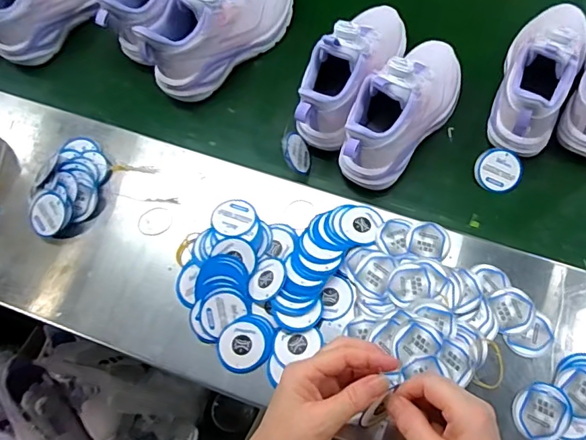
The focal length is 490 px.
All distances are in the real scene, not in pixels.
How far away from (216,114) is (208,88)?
0.035 m

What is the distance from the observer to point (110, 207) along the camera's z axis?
1.899 feet

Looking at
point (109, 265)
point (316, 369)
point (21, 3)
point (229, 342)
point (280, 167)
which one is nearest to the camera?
point (316, 369)

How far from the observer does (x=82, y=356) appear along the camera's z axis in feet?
2.563

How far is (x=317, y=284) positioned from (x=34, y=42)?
0.509 metres

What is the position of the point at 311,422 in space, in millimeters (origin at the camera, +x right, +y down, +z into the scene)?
(14, 143, 335)

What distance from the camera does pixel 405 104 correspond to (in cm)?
51.0

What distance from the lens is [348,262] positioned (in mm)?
501

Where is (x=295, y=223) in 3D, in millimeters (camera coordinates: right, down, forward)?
(6, 4, 531)

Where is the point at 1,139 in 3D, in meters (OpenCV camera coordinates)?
(-0.338, -0.093, 0.634)

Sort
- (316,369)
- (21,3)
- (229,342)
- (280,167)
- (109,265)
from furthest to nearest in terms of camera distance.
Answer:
(21,3) > (280,167) > (109,265) > (229,342) > (316,369)

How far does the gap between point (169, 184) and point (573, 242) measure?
1.547ft

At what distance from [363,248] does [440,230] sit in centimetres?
8.5

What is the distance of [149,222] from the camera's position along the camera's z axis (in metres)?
0.565

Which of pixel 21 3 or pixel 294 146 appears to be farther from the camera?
pixel 21 3

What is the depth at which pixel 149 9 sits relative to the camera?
639 mm

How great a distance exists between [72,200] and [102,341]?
0.166 m

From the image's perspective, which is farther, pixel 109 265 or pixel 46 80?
pixel 46 80

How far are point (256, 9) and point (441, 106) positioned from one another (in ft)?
0.881

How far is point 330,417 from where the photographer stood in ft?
1.102

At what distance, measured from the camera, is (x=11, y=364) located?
0.783 meters

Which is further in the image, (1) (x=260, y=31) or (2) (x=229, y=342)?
(1) (x=260, y=31)

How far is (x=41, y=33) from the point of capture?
0.701 meters
